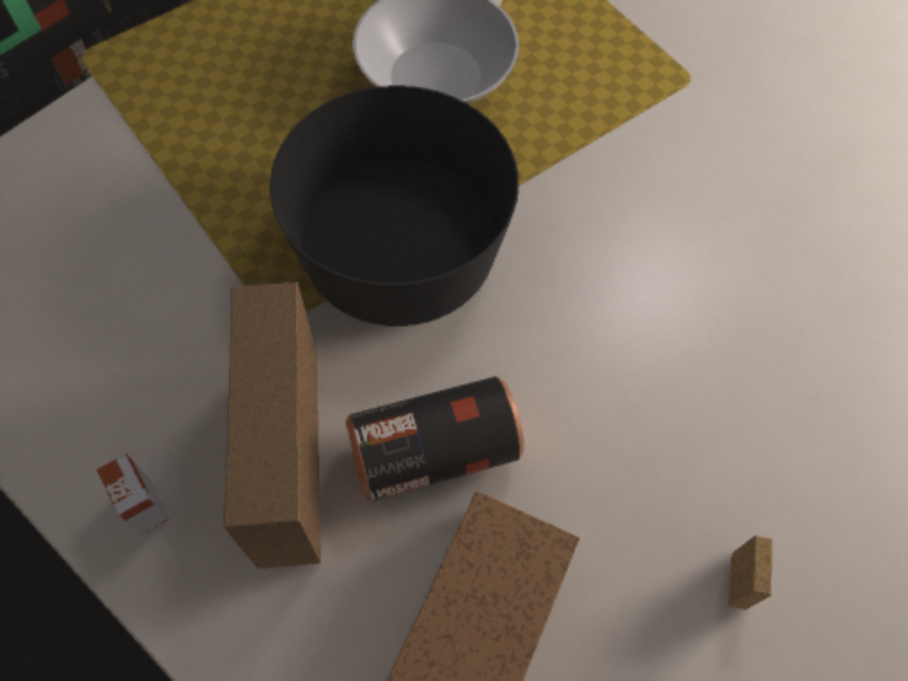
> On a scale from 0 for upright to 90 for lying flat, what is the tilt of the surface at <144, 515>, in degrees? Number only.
0
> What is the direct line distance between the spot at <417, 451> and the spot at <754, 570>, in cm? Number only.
24.3
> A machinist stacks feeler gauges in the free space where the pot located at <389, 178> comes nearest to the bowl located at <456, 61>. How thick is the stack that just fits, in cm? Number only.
2.4
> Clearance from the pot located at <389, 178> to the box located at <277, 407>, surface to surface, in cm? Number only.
3.0
